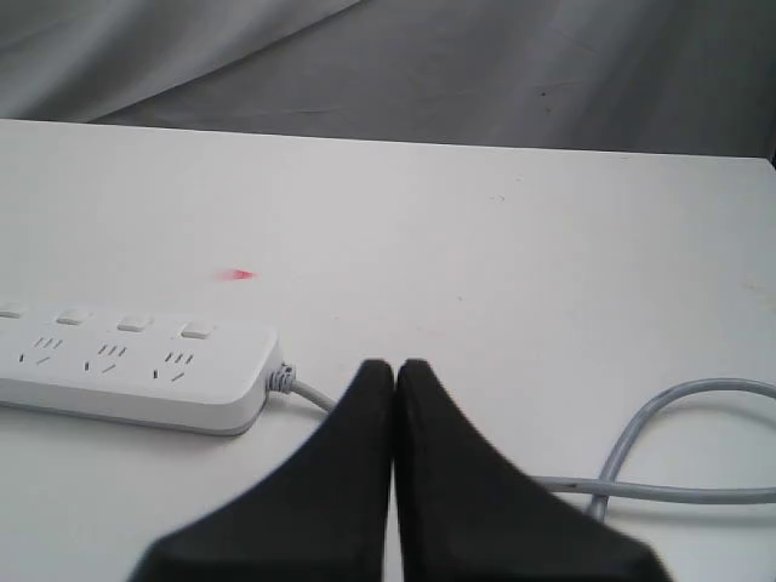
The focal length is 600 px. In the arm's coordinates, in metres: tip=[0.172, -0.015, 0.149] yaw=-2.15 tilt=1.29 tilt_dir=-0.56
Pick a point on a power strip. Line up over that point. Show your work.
Power strip: at (127, 367)
Spot straight below the gripper: below the image
Gap right in the image ≈ -0.152 m
Gap up in the image ≈ 0.165 m
Image right, in the arm's axes = (cos(yaw), sin(yaw)) = (cos(-2.15), sin(-2.15)) = (-0.547, -0.837)
Image up, in the arm's axes = (-sin(yaw), cos(yaw)) = (0.837, -0.547)
Move = gap right × image right + gap up × image up = -0.152 × (-0.547, -0.837) + 0.165 × (0.837, -0.547) = (0.221, 0.037) m
Target = tip + move = (0.172, -0.015) + (0.221, 0.037) = (0.393, 0.022) m
Distance to move = √(0.221² + 0.037²) = 0.224 m
Already lined up (within 0.02 m)? 0.224 ≥ 0.02, so no
